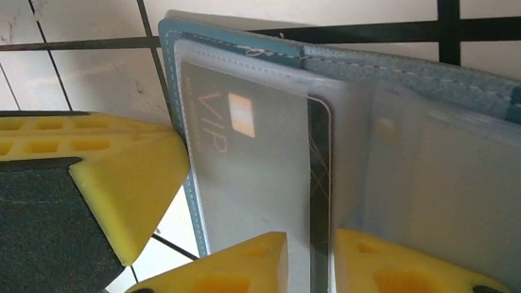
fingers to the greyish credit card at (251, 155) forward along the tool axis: 1.6 centimeters
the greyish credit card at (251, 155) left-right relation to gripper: Left
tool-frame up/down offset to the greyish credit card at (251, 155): 1.8 centimeters up
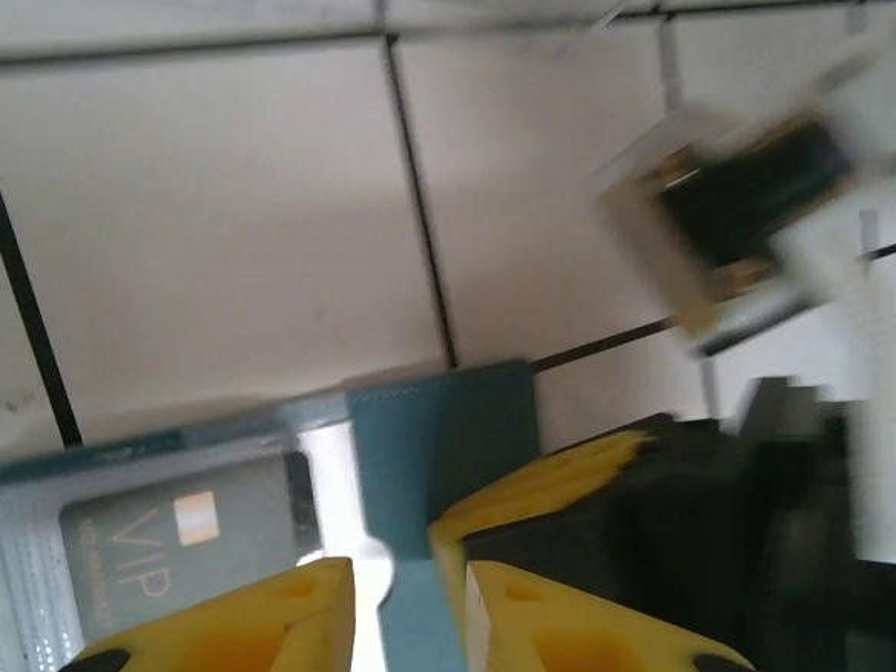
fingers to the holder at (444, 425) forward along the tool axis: 8.1 centimeters
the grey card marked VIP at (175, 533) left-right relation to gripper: Left
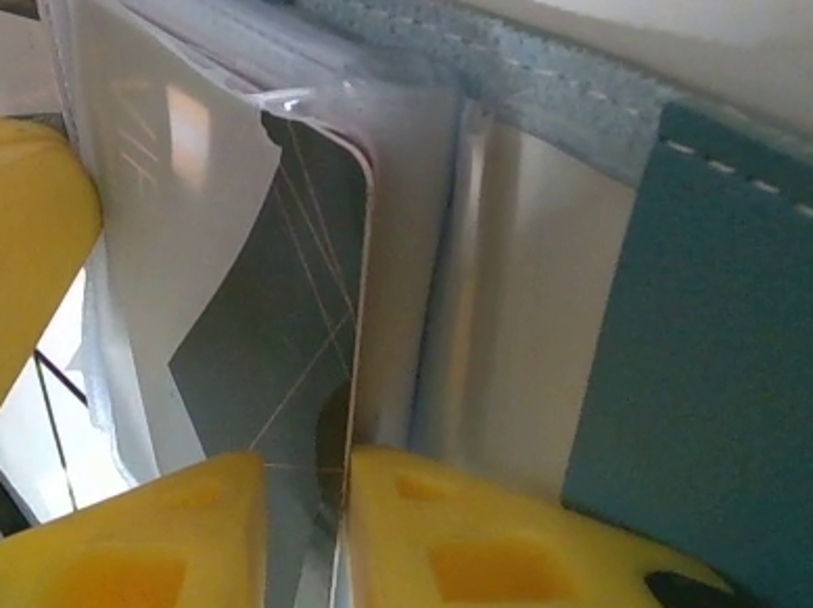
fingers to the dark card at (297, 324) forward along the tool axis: 0.5 centimeters
